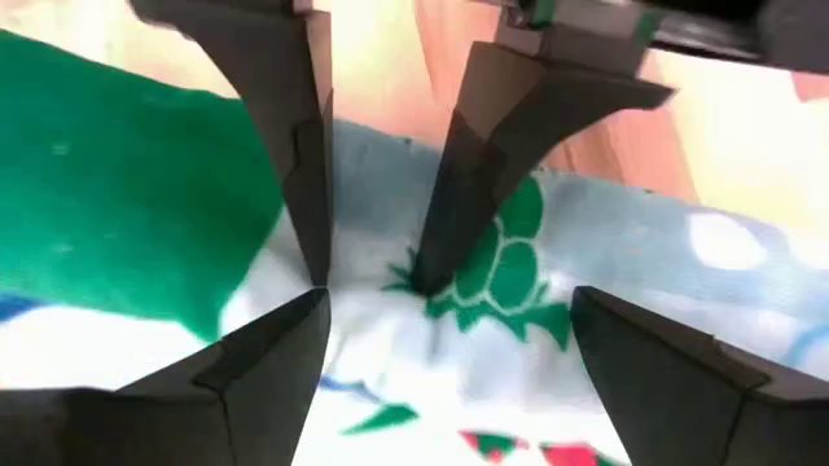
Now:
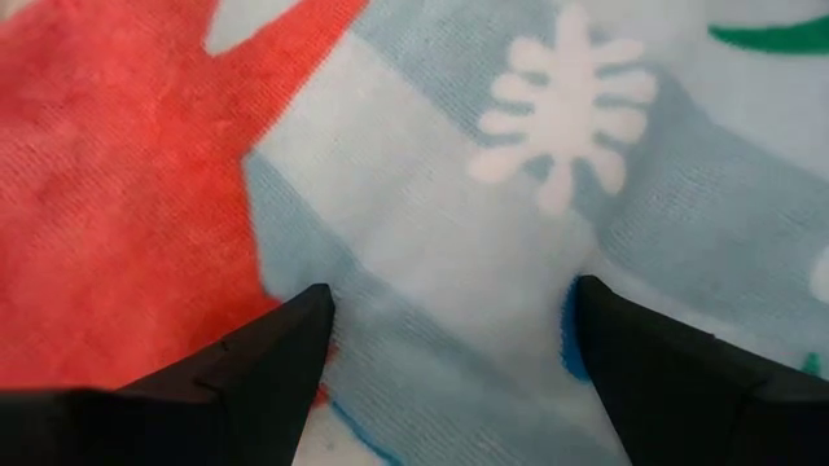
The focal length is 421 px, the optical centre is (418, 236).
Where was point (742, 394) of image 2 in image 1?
on the gripper
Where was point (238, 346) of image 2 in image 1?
on the gripper
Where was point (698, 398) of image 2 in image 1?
on the gripper
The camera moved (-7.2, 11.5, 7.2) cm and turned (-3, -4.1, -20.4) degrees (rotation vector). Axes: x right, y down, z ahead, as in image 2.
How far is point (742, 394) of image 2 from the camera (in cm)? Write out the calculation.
Match in image 1: it moves with the camera, so can't triangulate
Estimated depth ~ 5.8 cm
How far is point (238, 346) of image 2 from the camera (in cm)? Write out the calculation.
Match in image 1: it moves with the camera, so can't triangulate
Estimated depth ~ 7.1 cm
